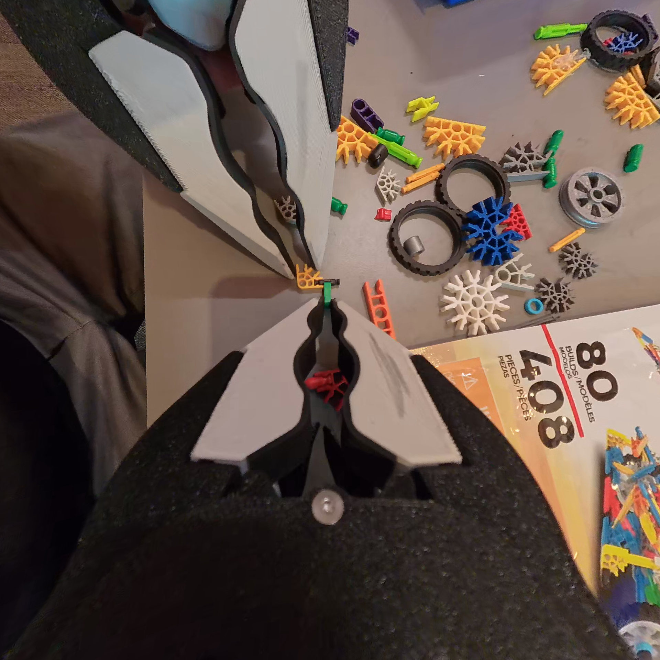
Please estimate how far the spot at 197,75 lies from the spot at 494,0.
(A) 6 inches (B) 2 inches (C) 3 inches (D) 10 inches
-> D
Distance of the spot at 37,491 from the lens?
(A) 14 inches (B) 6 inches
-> B
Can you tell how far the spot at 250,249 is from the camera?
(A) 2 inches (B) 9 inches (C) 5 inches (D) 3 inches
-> C
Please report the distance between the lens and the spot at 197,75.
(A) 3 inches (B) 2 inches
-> A
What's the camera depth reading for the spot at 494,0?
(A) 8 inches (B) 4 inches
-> A
